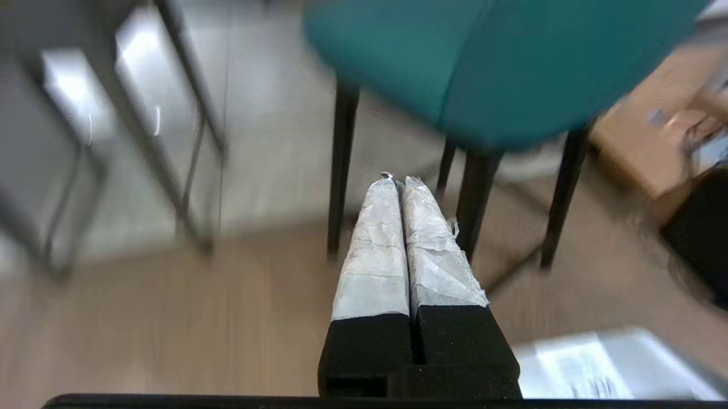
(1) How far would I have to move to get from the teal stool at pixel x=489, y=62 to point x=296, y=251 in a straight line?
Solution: ~754 mm.
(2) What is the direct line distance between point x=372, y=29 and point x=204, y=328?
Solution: ~723 mm.
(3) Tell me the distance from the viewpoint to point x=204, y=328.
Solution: ~824 mm.
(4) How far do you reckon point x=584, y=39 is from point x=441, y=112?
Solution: ~143 mm.
